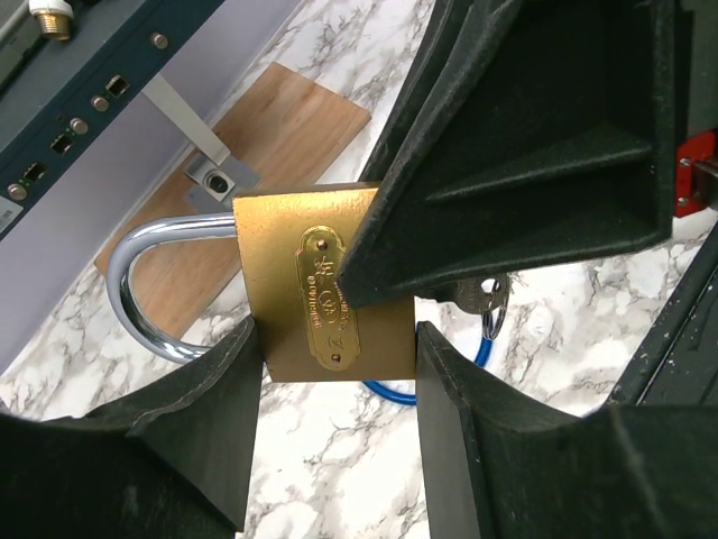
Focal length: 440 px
- Which is at a greater distance from the camera, point (677, 442) or point (29, 305)?
- Point (29, 305) is further.
- Can you tell if point (673, 147) is closer to the camera than point (102, 301)? True or false?
- true
- Work out which of point (152, 257) and point (450, 347) is closer to the camera.
- Point (450, 347), I think.
- How far back from the lens is point (507, 116)? Round it.
- 10 centimeters or so.
- Estimate the distance that separates point (152, 257) and point (450, 347). Round it.
- It's about 65 centimeters.
- In the actual world, point (29, 305) is how far from point (102, 301)? Round it.
- It's about 12 centimeters.
